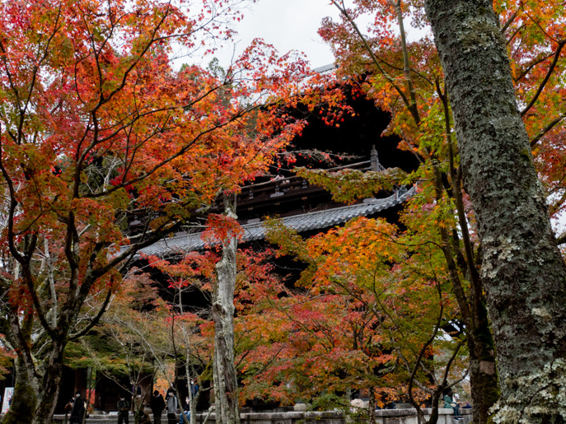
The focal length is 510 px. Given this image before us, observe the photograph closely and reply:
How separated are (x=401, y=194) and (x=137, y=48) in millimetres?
9640

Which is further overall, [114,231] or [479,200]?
[114,231]

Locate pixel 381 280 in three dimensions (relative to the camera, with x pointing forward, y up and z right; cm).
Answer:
(865, -117, 169)

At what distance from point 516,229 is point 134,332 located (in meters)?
15.1

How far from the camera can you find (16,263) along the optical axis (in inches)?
525

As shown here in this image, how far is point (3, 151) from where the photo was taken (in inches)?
317

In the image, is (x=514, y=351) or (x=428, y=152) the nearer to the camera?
(x=514, y=351)

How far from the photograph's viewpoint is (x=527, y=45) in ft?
22.2

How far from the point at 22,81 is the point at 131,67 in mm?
2300

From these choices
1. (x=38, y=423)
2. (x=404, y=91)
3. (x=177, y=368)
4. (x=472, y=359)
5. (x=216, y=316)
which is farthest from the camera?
(x=177, y=368)

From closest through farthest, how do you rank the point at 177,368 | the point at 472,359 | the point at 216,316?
the point at 472,359, the point at 216,316, the point at 177,368

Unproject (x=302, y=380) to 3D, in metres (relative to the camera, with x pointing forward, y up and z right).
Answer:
(11.08, -3.73, 0.44)

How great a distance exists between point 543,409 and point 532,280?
531 mm

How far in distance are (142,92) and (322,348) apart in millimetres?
6019

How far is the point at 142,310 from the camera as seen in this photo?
18.7m

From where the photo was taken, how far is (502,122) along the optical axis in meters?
2.42

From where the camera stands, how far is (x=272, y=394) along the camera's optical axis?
1214 cm

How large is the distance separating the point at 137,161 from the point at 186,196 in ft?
3.52

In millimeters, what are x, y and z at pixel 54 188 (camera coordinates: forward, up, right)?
(8036, 370, -3576)

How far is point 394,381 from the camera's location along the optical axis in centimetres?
896

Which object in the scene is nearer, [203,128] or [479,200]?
[479,200]

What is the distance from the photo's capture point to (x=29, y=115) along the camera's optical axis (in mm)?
8528

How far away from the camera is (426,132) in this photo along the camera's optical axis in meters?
6.26
